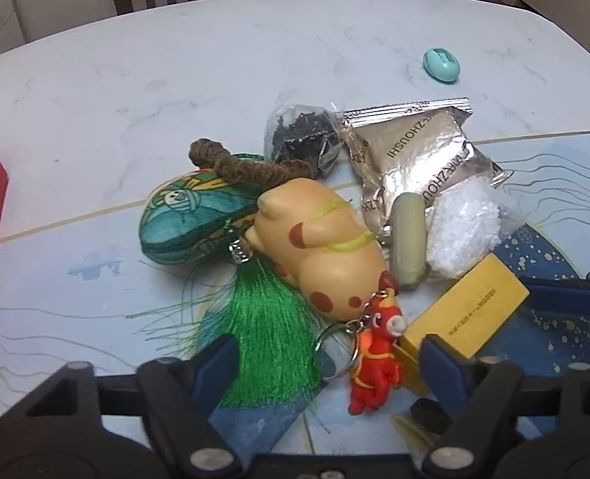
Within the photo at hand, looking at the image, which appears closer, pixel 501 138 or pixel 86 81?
pixel 501 138

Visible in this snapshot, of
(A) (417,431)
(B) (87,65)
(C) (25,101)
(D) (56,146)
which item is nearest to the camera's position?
(A) (417,431)

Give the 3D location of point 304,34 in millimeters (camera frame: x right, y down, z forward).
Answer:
(5, -202, 368)

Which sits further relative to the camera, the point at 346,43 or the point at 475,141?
the point at 346,43

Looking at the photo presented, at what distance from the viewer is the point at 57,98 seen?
313mm

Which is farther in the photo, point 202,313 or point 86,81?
point 86,81

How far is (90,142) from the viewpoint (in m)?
0.28

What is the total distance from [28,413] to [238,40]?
36.9 centimetres

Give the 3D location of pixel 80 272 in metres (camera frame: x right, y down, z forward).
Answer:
(-0.127, 0.018, 0.217)

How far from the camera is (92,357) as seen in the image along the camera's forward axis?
189mm

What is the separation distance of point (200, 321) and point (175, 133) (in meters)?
0.15

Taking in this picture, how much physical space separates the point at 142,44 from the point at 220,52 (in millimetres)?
91

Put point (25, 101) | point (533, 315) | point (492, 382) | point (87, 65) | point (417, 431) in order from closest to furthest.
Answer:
point (492, 382), point (417, 431), point (533, 315), point (25, 101), point (87, 65)

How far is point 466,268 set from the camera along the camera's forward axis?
19.2 cm

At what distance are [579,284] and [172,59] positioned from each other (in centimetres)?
36.2

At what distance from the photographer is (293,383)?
0.18 m

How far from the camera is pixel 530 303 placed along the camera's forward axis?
0.18 meters

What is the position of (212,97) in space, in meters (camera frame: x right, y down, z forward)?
(-0.067, -0.112, 0.306)

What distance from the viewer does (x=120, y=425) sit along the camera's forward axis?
0.17m

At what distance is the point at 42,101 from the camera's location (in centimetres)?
31.1

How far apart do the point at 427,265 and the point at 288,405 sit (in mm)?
98

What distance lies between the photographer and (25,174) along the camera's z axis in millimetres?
261

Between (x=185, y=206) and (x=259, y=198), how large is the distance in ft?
0.11
